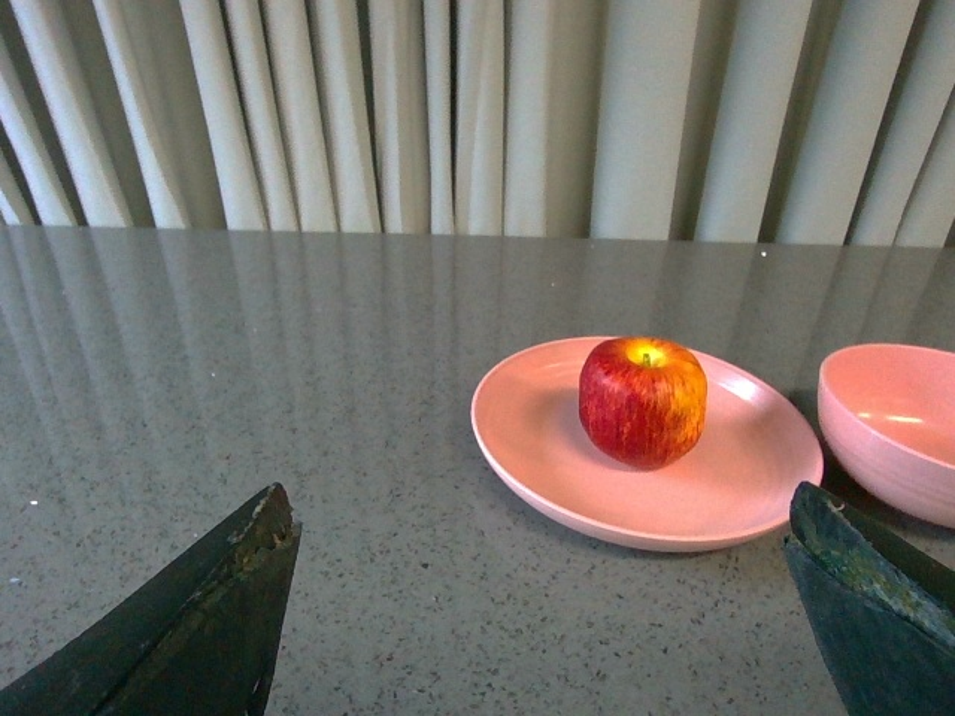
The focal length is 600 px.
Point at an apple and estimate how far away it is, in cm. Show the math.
Position in the image: (642, 384)
Opposite edges: (643, 337), (643, 469)
Span in pixels = 469 - 337 = 132 px
Actual span: about 7.4 cm
Distance = focal length * actual span / span in pixels = 600 * 7.4 / 132 = 33.6 cm
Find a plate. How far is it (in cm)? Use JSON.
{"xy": [724, 495], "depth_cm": 31.9}
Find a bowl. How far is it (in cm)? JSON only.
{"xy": [887, 394], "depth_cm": 37.2}
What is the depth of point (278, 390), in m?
0.411
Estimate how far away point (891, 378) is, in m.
0.370
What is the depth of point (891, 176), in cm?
66.5
